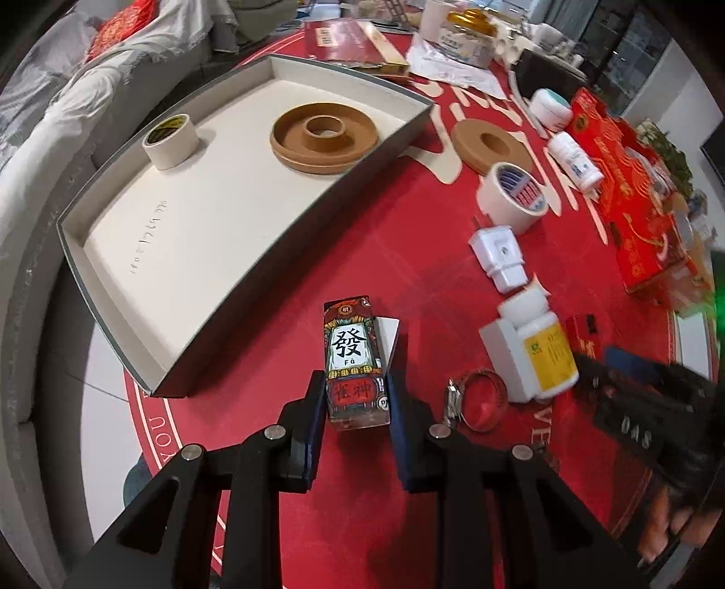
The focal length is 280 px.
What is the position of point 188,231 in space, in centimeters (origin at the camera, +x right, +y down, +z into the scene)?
(-11.5, -5.4, 16.2)

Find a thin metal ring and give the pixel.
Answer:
(476, 399)

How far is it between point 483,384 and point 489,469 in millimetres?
95

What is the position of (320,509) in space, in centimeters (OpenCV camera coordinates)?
(-1.9, 10.8, 12.3)

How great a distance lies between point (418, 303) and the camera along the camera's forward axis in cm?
16.2

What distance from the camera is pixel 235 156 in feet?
0.608

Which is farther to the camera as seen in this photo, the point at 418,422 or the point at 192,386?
the point at 192,386

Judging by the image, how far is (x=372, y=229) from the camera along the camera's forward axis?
17.5 cm

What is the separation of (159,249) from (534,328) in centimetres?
24.2

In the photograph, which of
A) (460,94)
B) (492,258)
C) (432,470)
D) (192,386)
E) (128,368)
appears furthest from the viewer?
(460,94)

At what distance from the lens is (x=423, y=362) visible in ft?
0.498

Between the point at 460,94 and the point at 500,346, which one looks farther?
the point at 460,94

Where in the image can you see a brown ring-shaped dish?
[324,138]

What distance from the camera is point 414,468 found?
2.60 inches

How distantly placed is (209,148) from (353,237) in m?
0.158

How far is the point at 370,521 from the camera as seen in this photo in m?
0.122

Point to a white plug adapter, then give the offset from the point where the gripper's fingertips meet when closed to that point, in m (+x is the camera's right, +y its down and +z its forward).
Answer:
(499, 256), offset (0.092, -0.069, 0.028)

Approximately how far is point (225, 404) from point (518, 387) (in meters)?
0.163

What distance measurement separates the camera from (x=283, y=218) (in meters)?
0.170

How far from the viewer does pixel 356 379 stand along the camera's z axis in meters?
0.110
